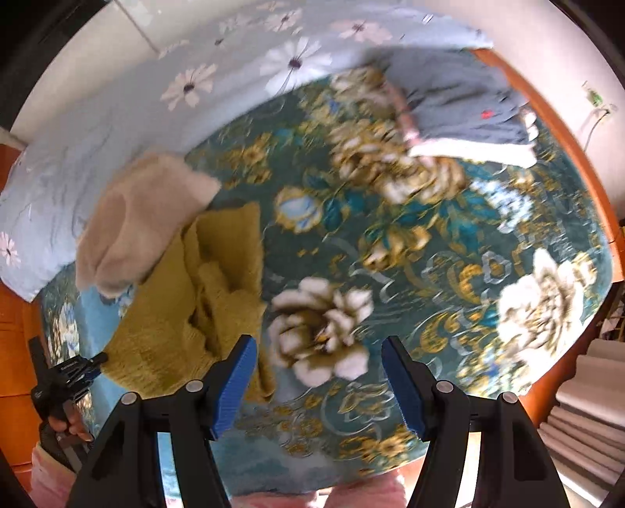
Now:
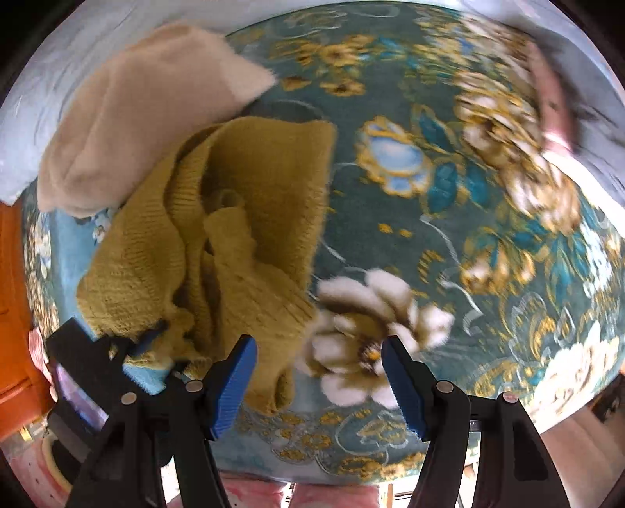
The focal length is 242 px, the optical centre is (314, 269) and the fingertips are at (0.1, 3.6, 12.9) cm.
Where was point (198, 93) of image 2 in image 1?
[178, 201]
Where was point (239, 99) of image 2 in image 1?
[202, 204]
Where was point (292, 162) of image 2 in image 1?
[238, 231]
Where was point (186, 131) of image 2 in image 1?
[176, 230]
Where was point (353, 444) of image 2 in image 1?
[341, 423]
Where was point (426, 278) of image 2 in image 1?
[337, 274]
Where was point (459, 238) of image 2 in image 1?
[353, 241]
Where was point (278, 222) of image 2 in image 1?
[235, 269]
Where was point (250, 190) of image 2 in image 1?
[219, 257]
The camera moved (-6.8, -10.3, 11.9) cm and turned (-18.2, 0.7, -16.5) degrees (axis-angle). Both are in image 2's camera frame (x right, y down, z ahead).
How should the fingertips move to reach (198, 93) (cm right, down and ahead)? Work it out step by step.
Match in image 1: (178, 201)
Lens distortion: too large to triangulate
Depth ≈ 18.4 cm
Right of the camera ≈ -12.4 cm
Down from the camera ≈ -18.7 cm
Offset = (right, down, depth) − fingertips = (-12.4, -18.7, 18.4) − (0.1, 3.6, 12.9) = (-12.5, -22.3, 5.5) cm
Between the fingers? no
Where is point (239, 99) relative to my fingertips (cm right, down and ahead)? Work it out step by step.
Match in image 1: (202, 204)
Lens distortion: too large to triangulate
Depth ≈ 21.5 cm
Right of the camera ≈ -8.6 cm
Down from the camera ≈ -19.3 cm
Offset = (right, down, depth) − fingertips = (-8.6, -19.3, 21.5) − (0.1, 3.6, 12.9) = (-8.7, -22.9, 8.6) cm
Between the fingers? no
